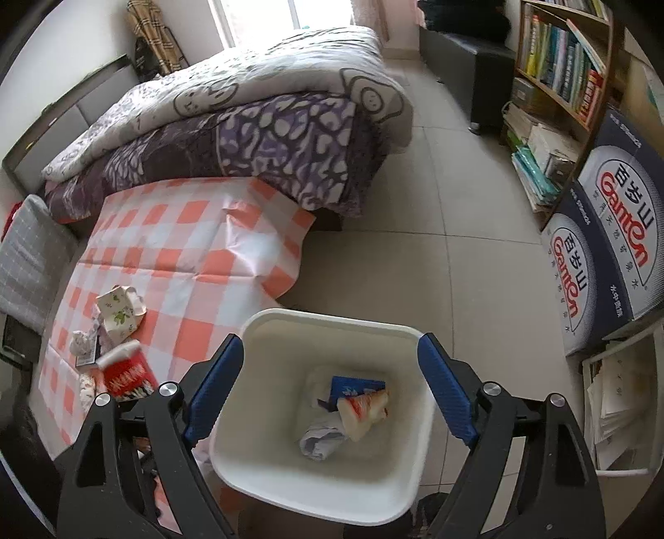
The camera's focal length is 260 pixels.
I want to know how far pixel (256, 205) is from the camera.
43.8 centimetres

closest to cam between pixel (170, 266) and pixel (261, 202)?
pixel (170, 266)

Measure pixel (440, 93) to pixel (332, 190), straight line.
126.6 centimetres

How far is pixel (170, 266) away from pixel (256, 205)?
18.6 centimetres

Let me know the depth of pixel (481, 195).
69.0 centimetres

